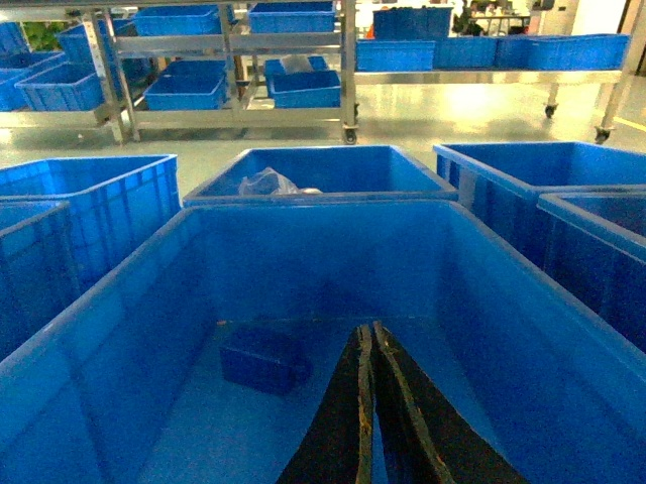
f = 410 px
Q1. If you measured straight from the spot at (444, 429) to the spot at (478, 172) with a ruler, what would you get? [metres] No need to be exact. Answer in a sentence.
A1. Measured in 3D, the distance from the spot at (444, 429) to the spot at (478, 172) is 0.65 metres.

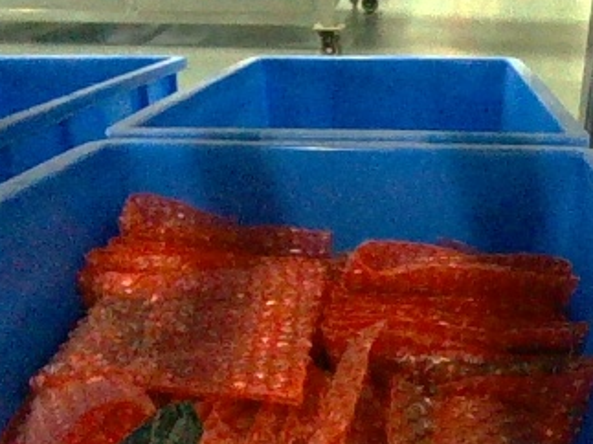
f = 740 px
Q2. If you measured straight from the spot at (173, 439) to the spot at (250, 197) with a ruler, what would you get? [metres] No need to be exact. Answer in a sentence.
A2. Measured in 3D, the distance from the spot at (173, 439) to the spot at (250, 197) is 0.43 metres.

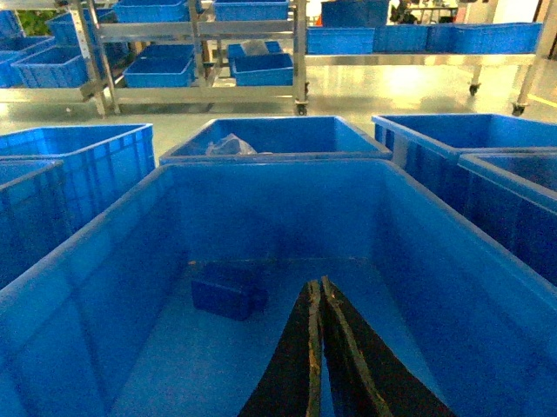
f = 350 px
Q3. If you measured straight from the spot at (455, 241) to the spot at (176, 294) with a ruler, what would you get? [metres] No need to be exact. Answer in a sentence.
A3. Measured in 3D, the distance from the spot at (455, 241) to the spot at (176, 294) is 0.35 metres.

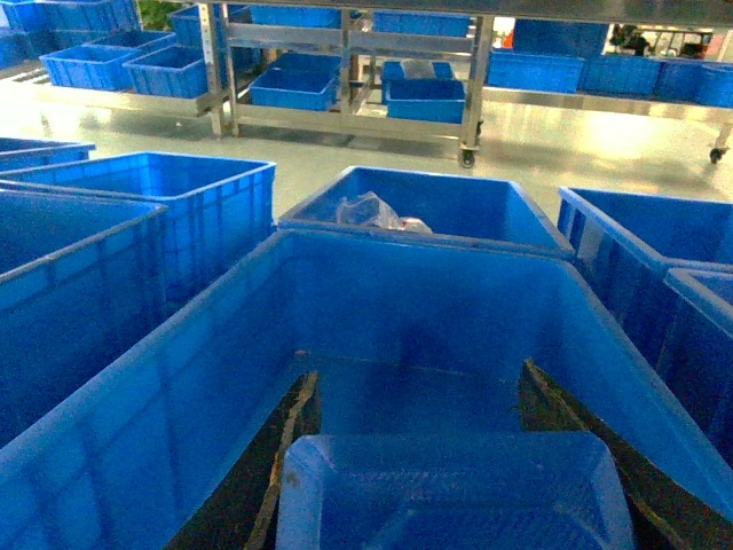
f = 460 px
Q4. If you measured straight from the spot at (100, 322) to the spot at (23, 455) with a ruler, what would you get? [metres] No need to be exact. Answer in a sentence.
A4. Measured in 3D, the distance from the spot at (100, 322) to the spot at (23, 455) is 0.32 metres.

